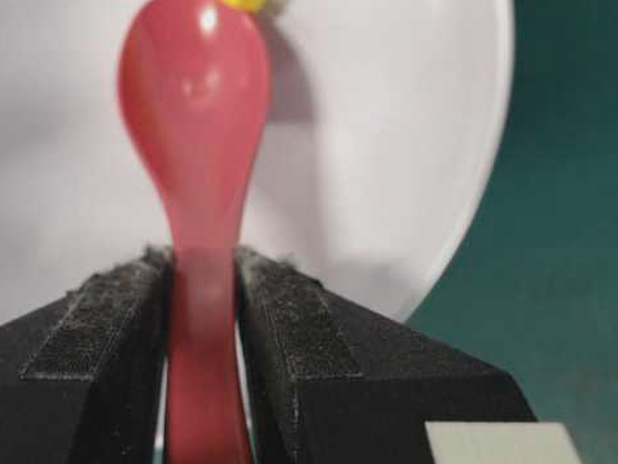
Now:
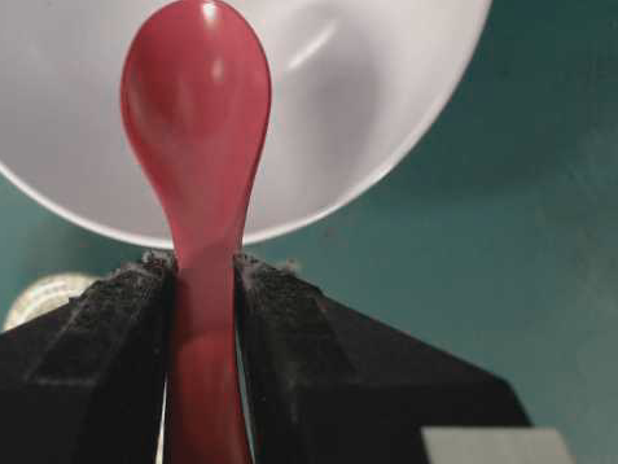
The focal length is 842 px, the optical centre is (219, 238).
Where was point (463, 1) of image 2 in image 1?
[399, 226]
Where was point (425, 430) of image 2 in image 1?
on the gripper
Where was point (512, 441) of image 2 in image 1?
on the gripper
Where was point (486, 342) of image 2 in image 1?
out of view
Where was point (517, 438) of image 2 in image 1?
on the gripper
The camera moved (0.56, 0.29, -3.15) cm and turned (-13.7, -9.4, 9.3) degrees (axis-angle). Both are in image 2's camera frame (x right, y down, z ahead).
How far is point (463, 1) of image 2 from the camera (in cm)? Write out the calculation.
In image 1: (399, 226)
Lens distortion: small
Without the rotation = (399, 226) rotated by (13.7, 9.4, -9.3) degrees = (538, -30)
Shift in x = 538 - 463 = 75 px
Pixels from centre = 538 - 219 = 319 px
Depth = (focal length * move right - pixels from centre * move ahead) / shift = (842 * 0.56 - 319 * (-3.15)) / 75 = (471.52 - (-1004.85)) / 75 = 1476.37 / 75 = 19.7 cm
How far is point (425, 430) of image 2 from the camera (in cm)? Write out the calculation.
In image 1: it moves with the camera, so can't triangulate
Estimated depth: about 8.1 cm
